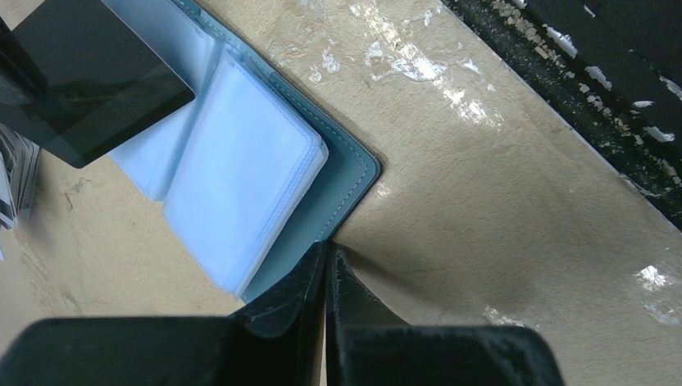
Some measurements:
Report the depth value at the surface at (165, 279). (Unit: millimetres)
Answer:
222
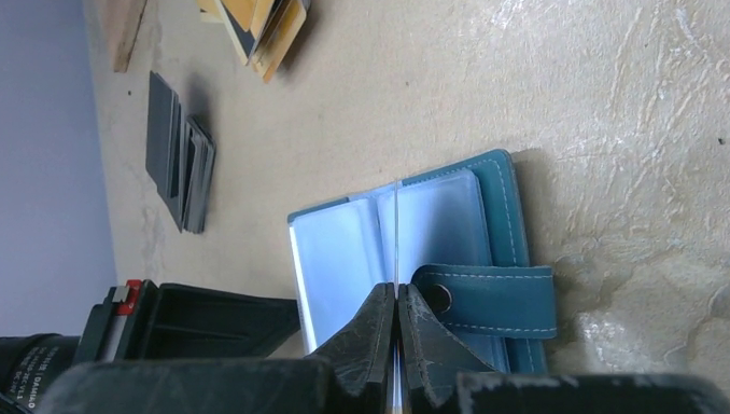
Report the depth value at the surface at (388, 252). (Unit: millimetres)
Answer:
203
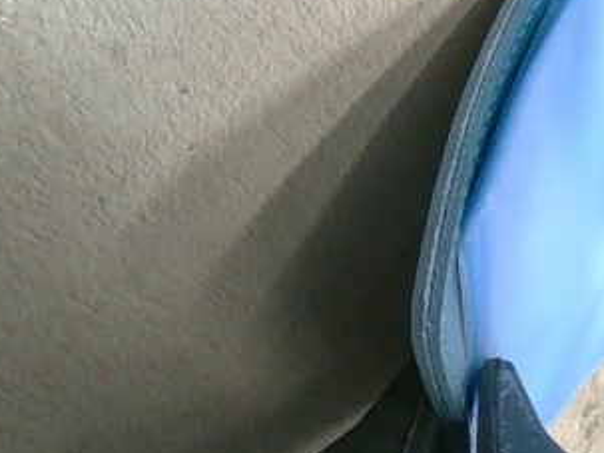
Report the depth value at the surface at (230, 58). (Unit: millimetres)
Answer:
105
